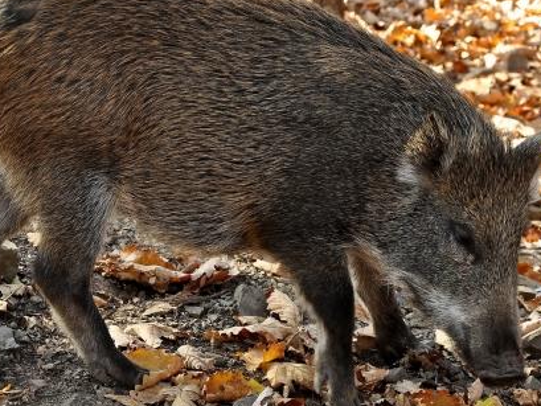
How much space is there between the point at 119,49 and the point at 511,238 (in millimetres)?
1573

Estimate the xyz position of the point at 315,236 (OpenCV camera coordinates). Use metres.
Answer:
(0.16, 0.12, 4.13)

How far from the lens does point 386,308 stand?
4582 millimetres

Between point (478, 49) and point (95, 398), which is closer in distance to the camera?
point (95, 398)

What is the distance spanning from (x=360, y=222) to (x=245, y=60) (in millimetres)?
721

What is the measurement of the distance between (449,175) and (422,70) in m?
0.46

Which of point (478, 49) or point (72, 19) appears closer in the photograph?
point (72, 19)

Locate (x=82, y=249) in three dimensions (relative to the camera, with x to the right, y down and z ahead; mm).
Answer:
(-659, 162, 4025)

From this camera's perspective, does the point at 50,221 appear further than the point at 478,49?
No

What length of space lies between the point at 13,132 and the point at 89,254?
50 cm

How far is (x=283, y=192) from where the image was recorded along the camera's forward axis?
413 cm

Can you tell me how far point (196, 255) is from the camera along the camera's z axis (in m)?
4.45

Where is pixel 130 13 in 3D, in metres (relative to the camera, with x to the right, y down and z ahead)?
(-0.50, -0.67, 4.09)

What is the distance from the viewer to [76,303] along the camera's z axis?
406 centimetres

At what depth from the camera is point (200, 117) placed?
13.5 feet

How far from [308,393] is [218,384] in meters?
0.40

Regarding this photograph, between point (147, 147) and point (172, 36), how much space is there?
41 centimetres

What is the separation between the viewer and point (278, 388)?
423cm

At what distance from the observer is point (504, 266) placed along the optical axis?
421 centimetres

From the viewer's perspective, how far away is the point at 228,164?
4168mm

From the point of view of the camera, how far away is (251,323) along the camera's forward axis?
15.3ft
